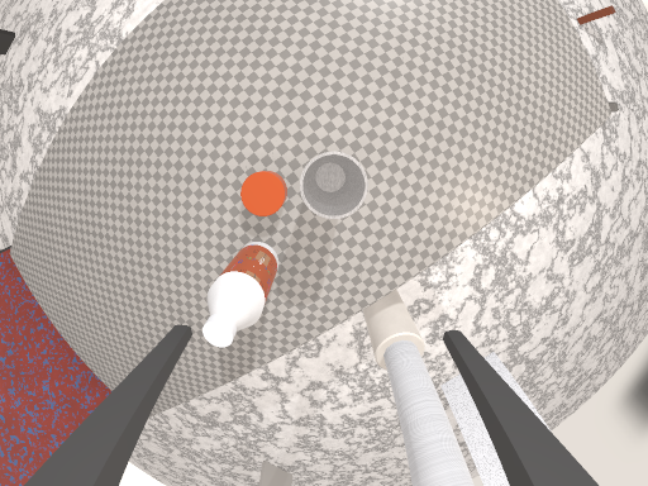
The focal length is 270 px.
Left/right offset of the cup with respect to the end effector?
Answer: Right 1.7cm.
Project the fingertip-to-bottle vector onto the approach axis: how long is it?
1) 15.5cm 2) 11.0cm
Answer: 1
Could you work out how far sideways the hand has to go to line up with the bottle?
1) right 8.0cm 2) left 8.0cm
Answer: 2
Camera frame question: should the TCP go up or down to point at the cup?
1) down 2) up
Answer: 2
